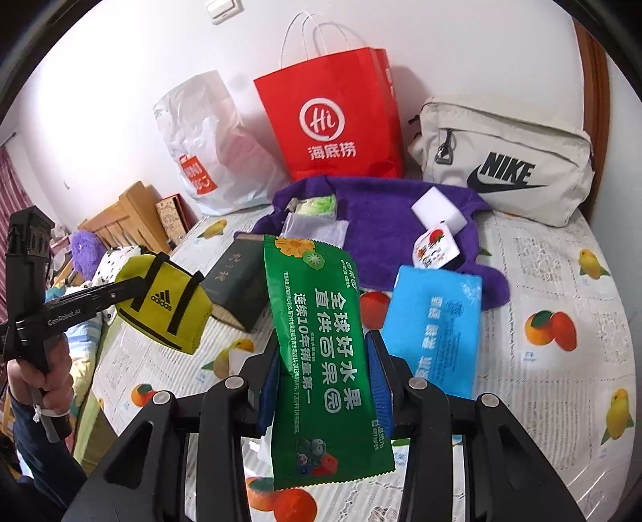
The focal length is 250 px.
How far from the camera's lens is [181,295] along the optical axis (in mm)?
208

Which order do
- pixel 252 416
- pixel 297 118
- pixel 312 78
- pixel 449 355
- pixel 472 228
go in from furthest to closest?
pixel 297 118, pixel 312 78, pixel 472 228, pixel 449 355, pixel 252 416

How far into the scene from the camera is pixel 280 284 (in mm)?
113

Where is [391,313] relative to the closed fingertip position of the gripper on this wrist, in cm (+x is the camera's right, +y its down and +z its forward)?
(5.7, -0.1, 8.4)

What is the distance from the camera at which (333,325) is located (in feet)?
0.361

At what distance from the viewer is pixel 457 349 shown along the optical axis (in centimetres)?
16.8

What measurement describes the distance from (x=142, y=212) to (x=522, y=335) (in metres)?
1.168

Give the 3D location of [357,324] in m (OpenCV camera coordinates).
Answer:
(0.015, 0.024, 0.115)

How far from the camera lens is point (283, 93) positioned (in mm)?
356

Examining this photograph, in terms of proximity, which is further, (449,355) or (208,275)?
(208,275)

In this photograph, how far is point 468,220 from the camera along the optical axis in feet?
0.958

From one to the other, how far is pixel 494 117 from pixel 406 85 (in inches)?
7.96

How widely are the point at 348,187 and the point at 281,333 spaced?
1.331ft

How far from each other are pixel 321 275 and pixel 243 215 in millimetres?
464

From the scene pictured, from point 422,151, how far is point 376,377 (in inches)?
16.89

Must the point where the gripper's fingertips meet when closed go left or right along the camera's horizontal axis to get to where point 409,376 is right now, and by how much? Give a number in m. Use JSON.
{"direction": "right", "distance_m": 0.030}

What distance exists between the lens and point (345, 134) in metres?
0.386

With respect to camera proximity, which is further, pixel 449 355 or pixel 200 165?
pixel 200 165

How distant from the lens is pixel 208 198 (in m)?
0.502

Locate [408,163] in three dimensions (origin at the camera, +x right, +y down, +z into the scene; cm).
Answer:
(17.9, -23.7, 47.7)

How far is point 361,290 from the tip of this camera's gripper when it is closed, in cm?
18.4

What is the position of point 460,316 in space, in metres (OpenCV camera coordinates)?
(0.114, 0.037, 0.186)

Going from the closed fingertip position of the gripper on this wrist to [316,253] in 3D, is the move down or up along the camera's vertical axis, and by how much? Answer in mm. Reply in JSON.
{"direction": "up", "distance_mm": 47}

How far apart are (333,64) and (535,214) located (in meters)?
0.410

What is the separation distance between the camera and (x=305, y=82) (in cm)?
32.8

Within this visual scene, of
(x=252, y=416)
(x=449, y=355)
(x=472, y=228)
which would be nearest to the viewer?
(x=252, y=416)
